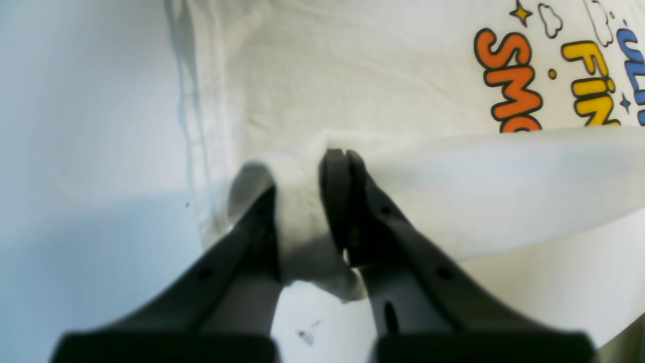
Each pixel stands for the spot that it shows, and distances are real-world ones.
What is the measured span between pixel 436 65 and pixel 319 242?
0.707ft

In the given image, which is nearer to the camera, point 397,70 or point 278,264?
point 278,264

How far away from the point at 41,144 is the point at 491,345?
0.835 ft

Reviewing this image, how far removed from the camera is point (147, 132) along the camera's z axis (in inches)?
7.40

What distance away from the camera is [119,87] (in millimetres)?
187

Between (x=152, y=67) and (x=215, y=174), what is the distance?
0.089 metres

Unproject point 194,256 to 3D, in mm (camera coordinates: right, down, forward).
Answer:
(-90, 49, 185)

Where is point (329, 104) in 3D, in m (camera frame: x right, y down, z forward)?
(0.001, -0.063, 0.217)

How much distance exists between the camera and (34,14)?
7.12 inches

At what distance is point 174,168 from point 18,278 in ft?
0.365

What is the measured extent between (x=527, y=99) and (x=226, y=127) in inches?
10.79

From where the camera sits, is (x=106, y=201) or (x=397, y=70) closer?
(x=106, y=201)

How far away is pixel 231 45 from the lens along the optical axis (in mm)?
206

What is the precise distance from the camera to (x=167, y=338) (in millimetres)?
41

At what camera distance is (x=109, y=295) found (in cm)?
17.3

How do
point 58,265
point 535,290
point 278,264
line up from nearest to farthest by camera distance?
point 278,264
point 58,265
point 535,290

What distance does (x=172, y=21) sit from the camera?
0.199 metres

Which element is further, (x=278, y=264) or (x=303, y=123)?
(x=303, y=123)

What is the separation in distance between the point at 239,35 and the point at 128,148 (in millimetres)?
115

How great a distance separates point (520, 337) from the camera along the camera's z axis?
0.134 ft

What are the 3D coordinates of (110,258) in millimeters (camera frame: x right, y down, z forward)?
(-140, 48, 175)

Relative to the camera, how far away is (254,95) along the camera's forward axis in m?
0.206

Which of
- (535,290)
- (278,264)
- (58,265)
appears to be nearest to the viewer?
(278,264)
